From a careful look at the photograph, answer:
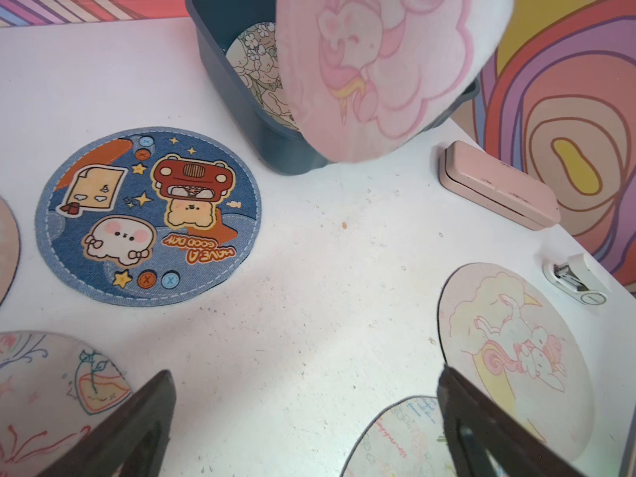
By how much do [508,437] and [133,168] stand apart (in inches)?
11.97

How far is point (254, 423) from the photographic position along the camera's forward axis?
189 mm

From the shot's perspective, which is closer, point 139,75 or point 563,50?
point 139,75

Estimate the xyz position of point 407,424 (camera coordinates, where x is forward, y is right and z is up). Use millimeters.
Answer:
(221, 71, -139)

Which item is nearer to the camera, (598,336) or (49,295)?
(49,295)

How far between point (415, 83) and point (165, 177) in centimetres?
23.2

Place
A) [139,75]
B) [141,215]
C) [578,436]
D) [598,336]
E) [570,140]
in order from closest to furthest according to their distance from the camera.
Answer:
[141,215], [578,436], [139,75], [598,336], [570,140]

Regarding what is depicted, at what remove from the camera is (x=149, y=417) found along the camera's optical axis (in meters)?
0.079

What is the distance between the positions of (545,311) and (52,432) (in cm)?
45.7

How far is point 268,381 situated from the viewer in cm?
20.4

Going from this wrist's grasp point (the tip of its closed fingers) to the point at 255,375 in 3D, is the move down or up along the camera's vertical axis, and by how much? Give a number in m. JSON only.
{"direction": "down", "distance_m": 0.049}

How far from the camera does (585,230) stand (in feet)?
1.476

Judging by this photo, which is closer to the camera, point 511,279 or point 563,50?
point 511,279

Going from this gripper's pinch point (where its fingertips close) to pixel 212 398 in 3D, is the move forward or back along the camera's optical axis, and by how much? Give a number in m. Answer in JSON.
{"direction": "forward", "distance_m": 0.092}

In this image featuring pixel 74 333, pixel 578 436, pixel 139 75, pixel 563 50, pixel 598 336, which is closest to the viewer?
pixel 74 333

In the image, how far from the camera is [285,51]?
0.151 meters

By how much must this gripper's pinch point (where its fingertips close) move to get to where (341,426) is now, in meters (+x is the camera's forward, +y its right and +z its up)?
(0.111, 0.023, -0.085)

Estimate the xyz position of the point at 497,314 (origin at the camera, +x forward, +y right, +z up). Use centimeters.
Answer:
(30.1, 19.3, -7.7)

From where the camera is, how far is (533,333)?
0.998 feet

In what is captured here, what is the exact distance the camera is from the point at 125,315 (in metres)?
0.193

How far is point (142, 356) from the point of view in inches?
7.30

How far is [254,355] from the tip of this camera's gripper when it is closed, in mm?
127

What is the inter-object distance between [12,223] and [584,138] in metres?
0.671

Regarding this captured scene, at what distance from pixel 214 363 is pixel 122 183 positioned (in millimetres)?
174

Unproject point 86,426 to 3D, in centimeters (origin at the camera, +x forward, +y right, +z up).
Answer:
(16.0, -14.5, -11.0)

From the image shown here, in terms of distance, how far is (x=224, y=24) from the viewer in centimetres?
32.7

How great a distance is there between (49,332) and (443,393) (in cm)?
24.2
